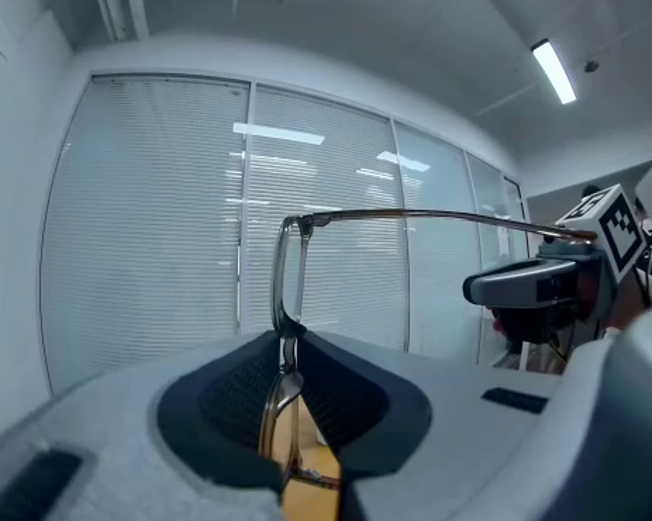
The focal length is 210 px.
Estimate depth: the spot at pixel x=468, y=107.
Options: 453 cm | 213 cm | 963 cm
213 cm

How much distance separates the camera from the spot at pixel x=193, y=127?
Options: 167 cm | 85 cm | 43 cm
85 cm

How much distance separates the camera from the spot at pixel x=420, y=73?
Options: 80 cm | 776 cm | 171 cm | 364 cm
171 cm

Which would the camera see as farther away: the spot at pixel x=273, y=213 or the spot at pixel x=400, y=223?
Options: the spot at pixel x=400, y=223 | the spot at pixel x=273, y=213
the spot at pixel x=400, y=223

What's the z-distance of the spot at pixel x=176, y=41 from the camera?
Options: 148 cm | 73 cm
73 cm

